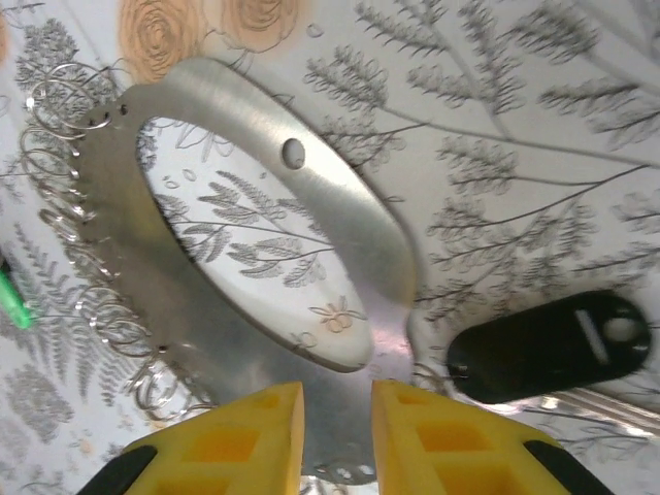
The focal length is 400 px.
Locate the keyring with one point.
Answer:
[341,222]

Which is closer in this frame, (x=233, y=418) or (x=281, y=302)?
(x=233, y=418)

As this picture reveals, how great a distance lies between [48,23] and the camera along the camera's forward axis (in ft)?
0.511

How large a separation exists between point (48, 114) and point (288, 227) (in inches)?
4.94

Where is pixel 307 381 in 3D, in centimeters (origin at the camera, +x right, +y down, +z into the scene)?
(-0.9, 4.7, 14.2)

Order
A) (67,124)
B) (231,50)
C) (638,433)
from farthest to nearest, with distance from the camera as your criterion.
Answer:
(67,124) → (231,50) → (638,433)

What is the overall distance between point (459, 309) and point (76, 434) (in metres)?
0.240

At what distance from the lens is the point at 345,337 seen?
0.426 feet

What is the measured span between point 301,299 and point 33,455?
264mm

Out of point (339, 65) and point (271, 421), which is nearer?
point (271, 421)

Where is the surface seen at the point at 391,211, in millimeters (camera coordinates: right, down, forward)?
(16, -10, 112)

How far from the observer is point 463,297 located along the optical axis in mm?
109

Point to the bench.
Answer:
(516,124)

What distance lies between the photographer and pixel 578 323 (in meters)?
0.097

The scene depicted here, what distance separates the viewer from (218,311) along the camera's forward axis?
15.3 cm

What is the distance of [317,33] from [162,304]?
0.397ft

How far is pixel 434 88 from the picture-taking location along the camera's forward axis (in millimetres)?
99

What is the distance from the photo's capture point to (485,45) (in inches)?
3.63

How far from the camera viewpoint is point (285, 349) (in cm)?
14.3
